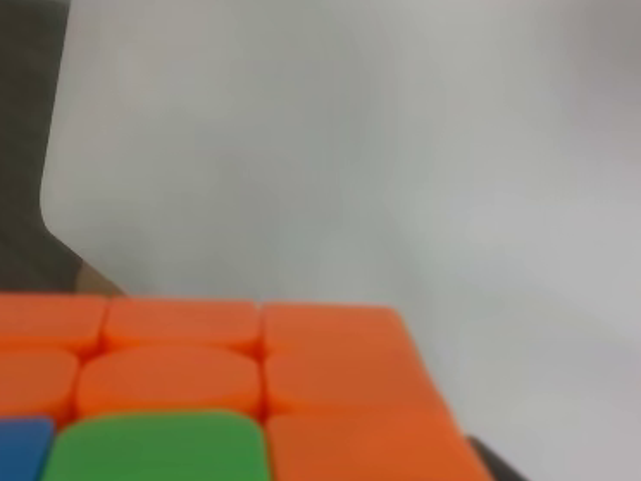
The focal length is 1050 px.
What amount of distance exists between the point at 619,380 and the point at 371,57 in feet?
0.641

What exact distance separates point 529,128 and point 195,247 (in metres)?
0.264

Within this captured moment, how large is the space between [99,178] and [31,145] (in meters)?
1.566

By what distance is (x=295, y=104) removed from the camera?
1.773 feet

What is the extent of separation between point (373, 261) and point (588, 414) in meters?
0.136

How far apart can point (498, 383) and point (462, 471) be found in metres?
0.329

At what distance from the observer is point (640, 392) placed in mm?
369

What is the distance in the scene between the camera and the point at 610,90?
383 millimetres

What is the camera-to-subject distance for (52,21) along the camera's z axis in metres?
2.141

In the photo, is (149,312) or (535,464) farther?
(535,464)

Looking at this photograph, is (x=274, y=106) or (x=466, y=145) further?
(x=274, y=106)

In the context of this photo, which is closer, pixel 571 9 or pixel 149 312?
pixel 149 312

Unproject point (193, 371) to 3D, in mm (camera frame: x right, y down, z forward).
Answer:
(-14, 15, 119)

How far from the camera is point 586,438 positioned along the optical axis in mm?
386

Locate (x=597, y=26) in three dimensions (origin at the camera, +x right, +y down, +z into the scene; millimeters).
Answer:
(100, -77, 389)

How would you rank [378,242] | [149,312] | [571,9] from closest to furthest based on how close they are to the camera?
[149,312] < [571,9] < [378,242]

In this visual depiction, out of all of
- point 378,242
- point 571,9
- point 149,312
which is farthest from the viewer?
point 378,242

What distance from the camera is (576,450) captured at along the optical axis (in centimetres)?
39.0

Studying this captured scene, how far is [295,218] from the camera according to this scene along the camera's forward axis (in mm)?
538

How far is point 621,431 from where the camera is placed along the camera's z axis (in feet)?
1.230

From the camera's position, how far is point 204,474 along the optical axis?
9.4cm

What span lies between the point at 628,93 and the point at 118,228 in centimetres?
41.3

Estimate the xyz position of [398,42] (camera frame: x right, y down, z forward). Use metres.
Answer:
(0.035, -0.088, 0.476)
